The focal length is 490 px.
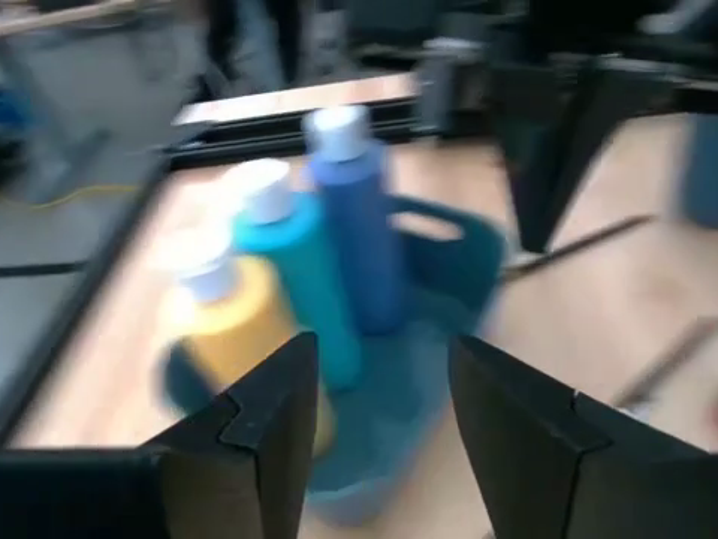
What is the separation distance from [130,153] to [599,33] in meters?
2.773

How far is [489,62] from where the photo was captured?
185 mm

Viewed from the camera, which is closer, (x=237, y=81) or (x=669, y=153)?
(x=669, y=153)

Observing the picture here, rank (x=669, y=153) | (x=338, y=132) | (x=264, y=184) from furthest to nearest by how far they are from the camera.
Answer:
(x=669, y=153)
(x=338, y=132)
(x=264, y=184)

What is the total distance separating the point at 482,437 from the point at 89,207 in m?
2.552

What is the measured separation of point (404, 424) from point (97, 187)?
8.222 ft

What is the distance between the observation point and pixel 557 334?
0.335 m

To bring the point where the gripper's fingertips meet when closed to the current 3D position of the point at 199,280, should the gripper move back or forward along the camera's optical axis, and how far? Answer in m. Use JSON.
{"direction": "forward", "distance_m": 0.091}

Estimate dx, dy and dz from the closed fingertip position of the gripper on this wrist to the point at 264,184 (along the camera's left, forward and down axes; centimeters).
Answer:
(5.2, 12.0, -6.0)

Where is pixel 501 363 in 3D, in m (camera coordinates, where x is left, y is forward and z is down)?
(-0.025, 0.087, 0.017)

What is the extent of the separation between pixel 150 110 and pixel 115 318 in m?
2.893

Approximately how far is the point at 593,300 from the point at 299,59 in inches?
89.81

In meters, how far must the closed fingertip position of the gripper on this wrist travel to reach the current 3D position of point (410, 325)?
0.253

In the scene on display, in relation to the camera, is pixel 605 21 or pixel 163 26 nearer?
pixel 605 21

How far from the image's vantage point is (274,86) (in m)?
2.260

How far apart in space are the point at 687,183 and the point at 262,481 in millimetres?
416

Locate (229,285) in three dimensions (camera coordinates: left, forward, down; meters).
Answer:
(0.056, 0.209, 0.007)

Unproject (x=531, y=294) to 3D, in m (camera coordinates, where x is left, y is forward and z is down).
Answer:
(-0.128, 0.365, 0.018)

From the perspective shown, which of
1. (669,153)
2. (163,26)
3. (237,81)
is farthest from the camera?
(237,81)

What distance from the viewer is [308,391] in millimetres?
89

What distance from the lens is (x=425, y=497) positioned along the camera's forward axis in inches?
10.74

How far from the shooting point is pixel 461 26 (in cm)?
19.9

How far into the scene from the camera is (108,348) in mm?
394

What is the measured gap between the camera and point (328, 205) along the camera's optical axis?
277 mm

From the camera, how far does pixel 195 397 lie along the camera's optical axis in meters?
0.284

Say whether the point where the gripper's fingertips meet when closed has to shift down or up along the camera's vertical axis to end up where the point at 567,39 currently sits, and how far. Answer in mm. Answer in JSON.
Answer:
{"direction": "up", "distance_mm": 109}

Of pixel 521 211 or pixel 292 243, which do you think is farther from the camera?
pixel 292 243
